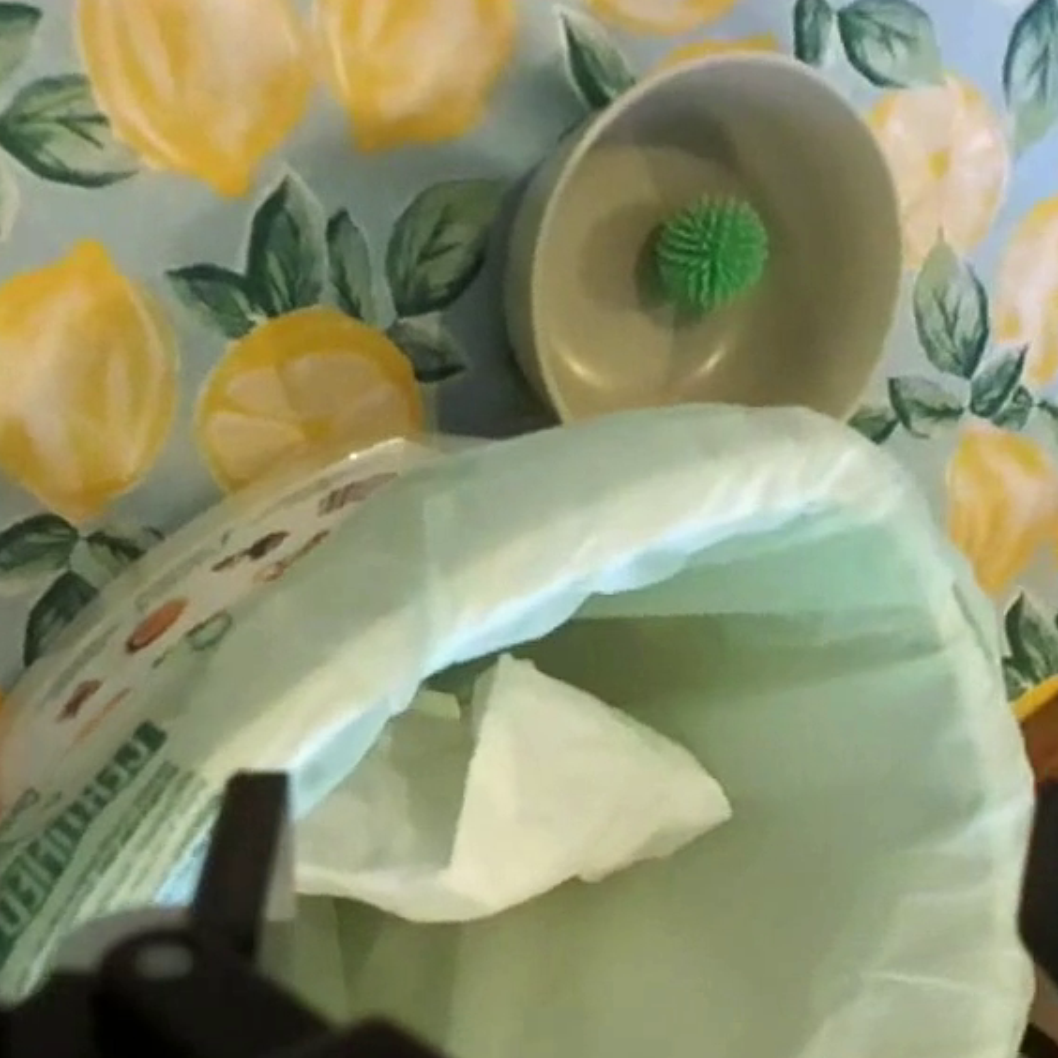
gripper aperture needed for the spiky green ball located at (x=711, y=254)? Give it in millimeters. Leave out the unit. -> 44
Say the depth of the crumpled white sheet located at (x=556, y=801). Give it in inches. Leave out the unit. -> 14.2
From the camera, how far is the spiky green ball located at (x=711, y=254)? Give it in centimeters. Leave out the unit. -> 48.1
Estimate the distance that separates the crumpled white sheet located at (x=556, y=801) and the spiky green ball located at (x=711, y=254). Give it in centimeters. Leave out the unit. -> 22.6
